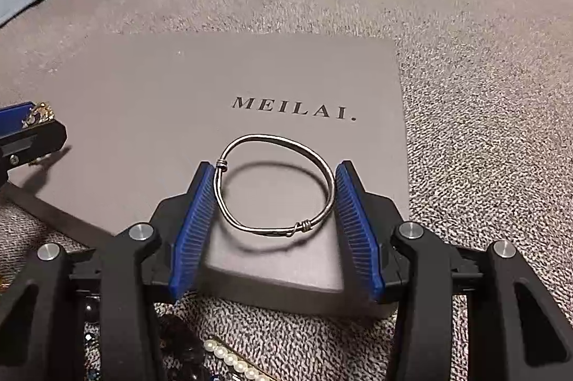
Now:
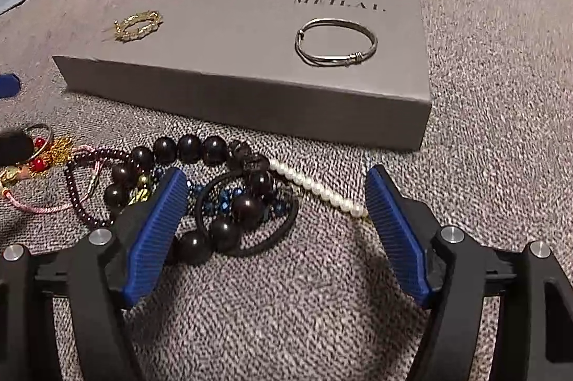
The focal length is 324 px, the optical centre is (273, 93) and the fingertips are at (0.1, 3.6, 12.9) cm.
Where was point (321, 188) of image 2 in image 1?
out of view
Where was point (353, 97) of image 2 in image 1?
[294, 289]
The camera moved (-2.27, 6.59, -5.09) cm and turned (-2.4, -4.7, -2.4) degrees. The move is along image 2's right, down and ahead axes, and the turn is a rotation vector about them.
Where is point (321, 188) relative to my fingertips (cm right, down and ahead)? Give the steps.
Same point in image 1: out of view, so can't triangulate
Depth by eye ≈ 14.6 cm
Right of the camera ≈ 2.3 cm
Down from the camera ≈ 4.4 cm
From the fingertips = (right, down, depth) - fingertips = (2.3, 4.4, 14.6) - (0.1, 3.6, 12.9) = (2.2, 0.8, 1.7) cm
Would the fingertips close on that exact spot? maybe
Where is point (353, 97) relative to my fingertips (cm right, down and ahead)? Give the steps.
Same point in image 1: (294, 289)
Lens distortion: too large to triangulate
Depth by eye ≈ 15.3 cm
Right of the camera = (x - centre x) · depth / focal length = (353 - 273) · 15.3 / 324 = 3.8 cm
Down from the camera = (y - centre y) · depth / focal length = (97 - 93) · 15.3 / 324 = 0.2 cm
From the fingertips = (right, down, depth) - fingertips = (3.8, 0.2, 15.3) - (0.1, 3.6, 12.9) = (3.7, -3.4, 2.4) cm
Would the fingertips close on that exact spot? no
